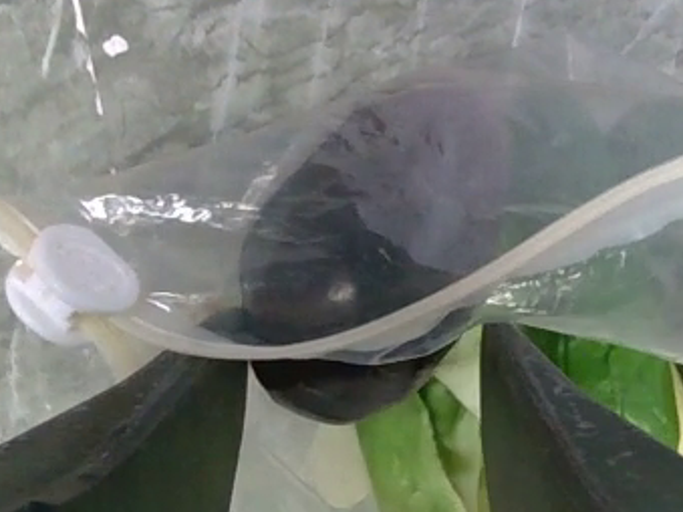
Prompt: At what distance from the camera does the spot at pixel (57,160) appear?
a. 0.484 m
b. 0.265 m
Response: b

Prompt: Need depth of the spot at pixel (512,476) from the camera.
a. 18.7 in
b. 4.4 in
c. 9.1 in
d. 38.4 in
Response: b

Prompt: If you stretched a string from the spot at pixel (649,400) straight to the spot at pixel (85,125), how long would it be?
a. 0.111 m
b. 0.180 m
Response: b

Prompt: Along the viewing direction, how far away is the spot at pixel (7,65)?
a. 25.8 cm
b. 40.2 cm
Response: a

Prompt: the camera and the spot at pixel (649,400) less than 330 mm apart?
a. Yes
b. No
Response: a

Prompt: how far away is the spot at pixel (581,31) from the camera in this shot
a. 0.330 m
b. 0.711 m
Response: a

